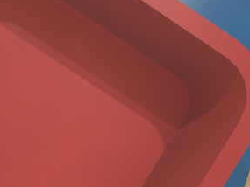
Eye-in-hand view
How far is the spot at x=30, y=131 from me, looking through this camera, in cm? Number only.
11.1

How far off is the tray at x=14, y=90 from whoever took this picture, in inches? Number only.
4.4

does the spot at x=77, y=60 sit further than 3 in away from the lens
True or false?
True.

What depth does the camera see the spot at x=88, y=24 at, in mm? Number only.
121

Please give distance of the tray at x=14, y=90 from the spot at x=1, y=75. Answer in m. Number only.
0.009

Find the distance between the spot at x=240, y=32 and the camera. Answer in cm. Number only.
14.1

